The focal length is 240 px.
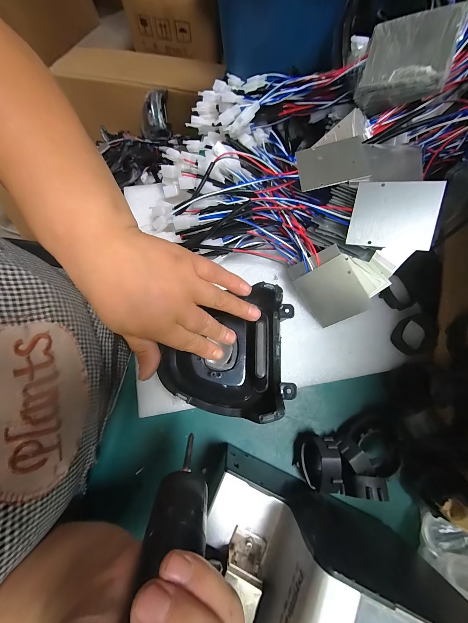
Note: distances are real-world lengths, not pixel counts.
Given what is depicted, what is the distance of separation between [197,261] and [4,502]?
206mm

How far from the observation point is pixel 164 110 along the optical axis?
0.810 metres

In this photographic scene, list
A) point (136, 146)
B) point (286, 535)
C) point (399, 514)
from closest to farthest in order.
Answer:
point (286, 535)
point (399, 514)
point (136, 146)

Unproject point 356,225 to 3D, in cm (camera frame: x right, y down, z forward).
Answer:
(12.1, -8.5, 24.1)

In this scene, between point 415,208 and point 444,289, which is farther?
point 444,289

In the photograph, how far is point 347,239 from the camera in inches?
9.56

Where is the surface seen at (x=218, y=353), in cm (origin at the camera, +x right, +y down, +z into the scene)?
(-1.5, 4.3, 24.6)

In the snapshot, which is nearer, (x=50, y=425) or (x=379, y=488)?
(x=50, y=425)

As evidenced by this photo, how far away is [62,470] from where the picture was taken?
19.3cm

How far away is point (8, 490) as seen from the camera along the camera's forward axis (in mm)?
159

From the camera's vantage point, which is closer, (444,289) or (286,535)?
(286,535)

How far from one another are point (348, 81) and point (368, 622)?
0.436 m

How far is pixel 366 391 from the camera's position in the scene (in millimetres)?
284

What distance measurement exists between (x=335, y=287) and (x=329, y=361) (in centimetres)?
8.8

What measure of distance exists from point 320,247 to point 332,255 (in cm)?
1.7

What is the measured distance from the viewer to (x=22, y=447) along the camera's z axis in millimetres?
172

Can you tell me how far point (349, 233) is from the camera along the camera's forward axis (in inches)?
9.56

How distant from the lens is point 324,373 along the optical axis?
281 millimetres

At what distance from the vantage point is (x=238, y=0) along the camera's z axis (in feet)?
1.111

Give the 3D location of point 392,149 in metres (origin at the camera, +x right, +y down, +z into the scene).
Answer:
(0.176, -0.180, 0.268)

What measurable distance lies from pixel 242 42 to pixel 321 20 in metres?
0.125

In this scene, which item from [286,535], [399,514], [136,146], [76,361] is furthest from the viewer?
[136,146]

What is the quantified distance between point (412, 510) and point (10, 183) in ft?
1.605
